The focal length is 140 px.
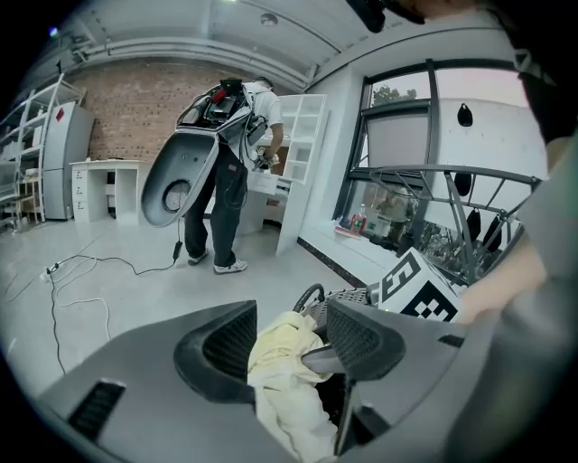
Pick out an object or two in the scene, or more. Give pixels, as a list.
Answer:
- garment [282, 357]

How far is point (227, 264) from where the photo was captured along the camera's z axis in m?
0.85

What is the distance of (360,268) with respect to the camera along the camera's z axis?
1031mm

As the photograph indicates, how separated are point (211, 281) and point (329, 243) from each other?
3.538 ft

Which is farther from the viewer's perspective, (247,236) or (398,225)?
(247,236)

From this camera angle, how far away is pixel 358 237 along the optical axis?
111.1cm

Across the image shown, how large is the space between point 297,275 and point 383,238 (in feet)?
2.76

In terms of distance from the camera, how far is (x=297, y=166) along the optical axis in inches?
60.42

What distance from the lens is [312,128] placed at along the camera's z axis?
1.36 m

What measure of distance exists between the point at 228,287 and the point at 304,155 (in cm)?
160.4

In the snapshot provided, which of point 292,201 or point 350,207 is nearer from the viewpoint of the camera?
point 292,201

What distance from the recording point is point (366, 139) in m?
1.34

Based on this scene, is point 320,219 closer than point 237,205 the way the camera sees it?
No

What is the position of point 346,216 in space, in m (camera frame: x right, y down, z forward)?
(0.711, -0.202, 1.662)

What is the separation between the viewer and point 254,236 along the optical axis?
1639 millimetres

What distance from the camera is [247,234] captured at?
166.1 cm

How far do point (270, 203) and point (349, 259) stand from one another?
153.9 centimetres

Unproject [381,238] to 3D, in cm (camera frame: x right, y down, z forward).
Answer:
(83.0, 5.3, 111.4)
